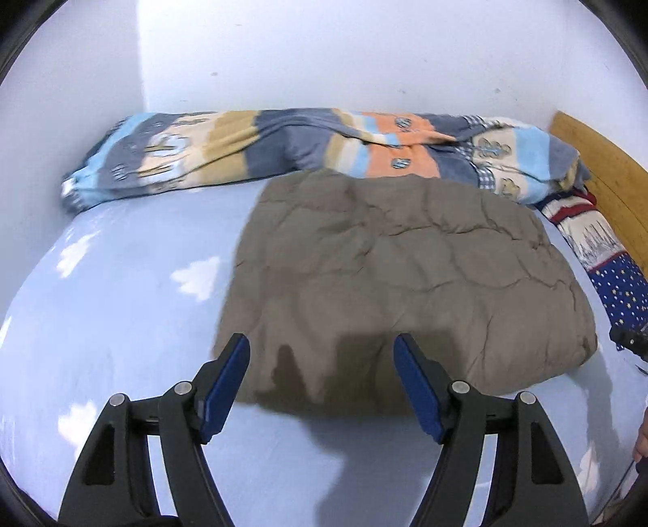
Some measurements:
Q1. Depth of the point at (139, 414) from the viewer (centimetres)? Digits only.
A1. 5.6

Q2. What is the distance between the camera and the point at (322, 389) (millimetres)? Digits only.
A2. 162

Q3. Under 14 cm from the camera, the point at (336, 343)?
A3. no

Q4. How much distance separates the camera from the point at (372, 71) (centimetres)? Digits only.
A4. 68.6

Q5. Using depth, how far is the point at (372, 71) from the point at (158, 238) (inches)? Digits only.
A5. 34.9

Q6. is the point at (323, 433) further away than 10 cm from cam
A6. yes

